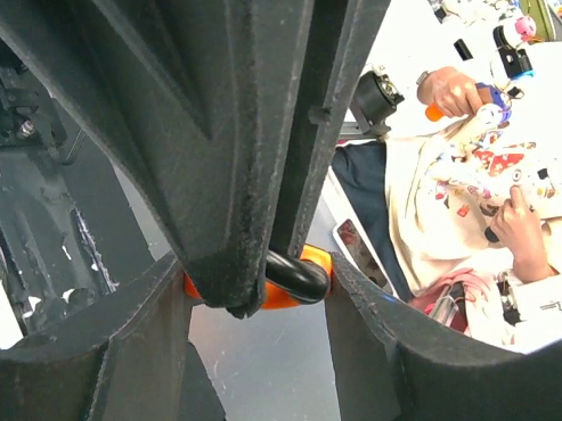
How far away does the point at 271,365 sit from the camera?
46.5cm

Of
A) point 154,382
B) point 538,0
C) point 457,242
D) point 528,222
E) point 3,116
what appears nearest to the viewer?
point 154,382

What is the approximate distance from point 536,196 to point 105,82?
990 millimetres

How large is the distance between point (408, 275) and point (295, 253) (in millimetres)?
968

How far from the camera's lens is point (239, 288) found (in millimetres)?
81

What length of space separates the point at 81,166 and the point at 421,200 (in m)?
0.78

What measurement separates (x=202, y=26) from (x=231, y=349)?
0.41 m

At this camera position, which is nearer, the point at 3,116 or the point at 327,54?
the point at 327,54

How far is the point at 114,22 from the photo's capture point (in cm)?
6.2

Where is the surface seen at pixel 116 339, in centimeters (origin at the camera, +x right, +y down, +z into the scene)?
(-2.8, 2.2, 7.4)

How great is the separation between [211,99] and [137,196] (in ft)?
1.26

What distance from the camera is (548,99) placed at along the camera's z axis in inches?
36.66

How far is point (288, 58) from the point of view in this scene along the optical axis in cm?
5.7

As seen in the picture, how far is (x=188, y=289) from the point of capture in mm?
127

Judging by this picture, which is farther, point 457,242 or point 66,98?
point 457,242

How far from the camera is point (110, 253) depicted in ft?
1.21

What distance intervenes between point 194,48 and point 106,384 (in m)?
0.05

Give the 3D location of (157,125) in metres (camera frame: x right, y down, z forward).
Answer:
(-0.021, -0.014, 0.073)

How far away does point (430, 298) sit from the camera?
0.95m

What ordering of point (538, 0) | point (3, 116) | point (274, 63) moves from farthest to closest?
point (538, 0) → point (3, 116) → point (274, 63)

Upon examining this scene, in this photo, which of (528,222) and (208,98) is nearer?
(208,98)

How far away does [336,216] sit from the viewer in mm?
731

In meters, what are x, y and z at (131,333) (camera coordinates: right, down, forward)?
(-0.027, 0.022, 0.078)
